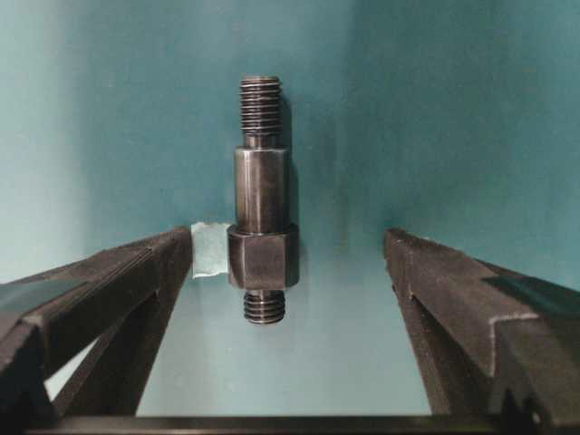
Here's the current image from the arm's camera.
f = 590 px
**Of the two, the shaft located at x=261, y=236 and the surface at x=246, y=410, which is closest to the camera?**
The shaft located at x=261, y=236.

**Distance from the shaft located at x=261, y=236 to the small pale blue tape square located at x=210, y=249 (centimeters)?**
About 2.1 centimeters.

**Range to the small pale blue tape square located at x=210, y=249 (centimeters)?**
About 17.1 centimeters.

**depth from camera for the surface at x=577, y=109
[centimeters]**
About 16.8 centimeters.

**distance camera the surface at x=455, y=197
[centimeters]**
About 17.2 centimeters.

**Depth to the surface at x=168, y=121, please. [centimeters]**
About 15.9 centimeters.

